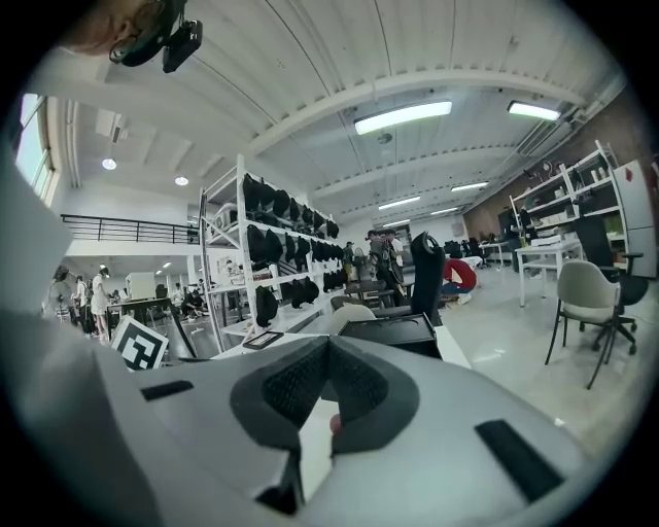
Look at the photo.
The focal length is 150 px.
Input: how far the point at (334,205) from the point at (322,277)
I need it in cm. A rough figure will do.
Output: 293 cm
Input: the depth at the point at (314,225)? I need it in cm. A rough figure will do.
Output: 195 cm
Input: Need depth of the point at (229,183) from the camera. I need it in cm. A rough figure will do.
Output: 103 cm
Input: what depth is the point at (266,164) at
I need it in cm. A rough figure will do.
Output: 206 cm
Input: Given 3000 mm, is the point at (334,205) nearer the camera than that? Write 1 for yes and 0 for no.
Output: 0
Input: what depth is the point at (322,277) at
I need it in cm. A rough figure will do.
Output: 193 cm
